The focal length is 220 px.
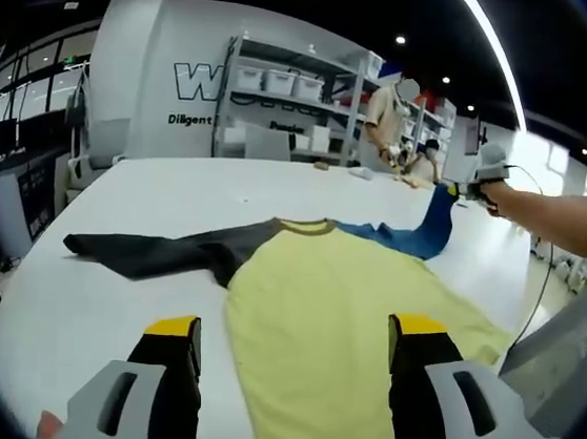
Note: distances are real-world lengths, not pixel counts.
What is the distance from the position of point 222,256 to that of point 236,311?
0.083m

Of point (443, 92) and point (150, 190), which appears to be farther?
point (443, 92)

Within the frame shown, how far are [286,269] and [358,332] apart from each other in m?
0.133

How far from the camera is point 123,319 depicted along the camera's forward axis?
0.168 m

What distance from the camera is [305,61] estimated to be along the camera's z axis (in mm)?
2124

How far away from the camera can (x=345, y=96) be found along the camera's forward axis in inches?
112.18

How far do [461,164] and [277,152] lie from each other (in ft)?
13.982

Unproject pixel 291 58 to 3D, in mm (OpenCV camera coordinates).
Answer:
(-29, -1841, 2066)

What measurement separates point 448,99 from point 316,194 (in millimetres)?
5479

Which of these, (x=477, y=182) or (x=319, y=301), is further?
(x=477, y=182)

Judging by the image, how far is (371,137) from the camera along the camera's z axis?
1451mm

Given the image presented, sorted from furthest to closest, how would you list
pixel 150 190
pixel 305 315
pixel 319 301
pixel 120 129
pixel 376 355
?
pixel 120 129, pixel 150 190, pixel 319 301, pixel 305 315, pixel 376 355

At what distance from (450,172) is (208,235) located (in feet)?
17.697

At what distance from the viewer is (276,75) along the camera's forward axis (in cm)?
186.0

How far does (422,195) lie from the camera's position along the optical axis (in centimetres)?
104.4

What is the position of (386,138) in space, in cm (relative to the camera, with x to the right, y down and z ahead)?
(70.5, -62.1, 151.4)

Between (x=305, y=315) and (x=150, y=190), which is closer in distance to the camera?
(x=305, y=315)

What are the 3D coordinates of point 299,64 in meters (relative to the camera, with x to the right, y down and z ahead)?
(0.061, -1.926, 2.291)

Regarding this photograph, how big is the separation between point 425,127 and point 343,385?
4.429m

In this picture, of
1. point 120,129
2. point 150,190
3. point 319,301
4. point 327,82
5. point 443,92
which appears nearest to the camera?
point 319,301

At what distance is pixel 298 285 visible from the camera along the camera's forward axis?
0.281m

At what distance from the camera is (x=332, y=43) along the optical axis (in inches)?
97.79

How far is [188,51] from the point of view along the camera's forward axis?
1.798 metres
